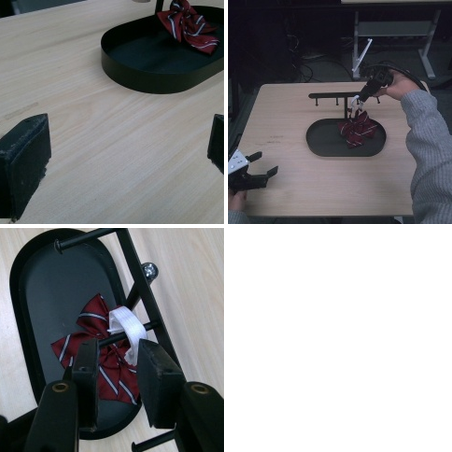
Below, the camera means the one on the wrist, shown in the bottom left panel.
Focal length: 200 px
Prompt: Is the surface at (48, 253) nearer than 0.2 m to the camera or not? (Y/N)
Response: N

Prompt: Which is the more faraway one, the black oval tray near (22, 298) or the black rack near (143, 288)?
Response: black oval tray

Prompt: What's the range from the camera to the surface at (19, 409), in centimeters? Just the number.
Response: 28.5

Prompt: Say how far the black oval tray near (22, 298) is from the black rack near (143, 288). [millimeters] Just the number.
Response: 237

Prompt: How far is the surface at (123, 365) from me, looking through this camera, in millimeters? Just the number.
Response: 283

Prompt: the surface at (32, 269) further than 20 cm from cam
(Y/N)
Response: Y

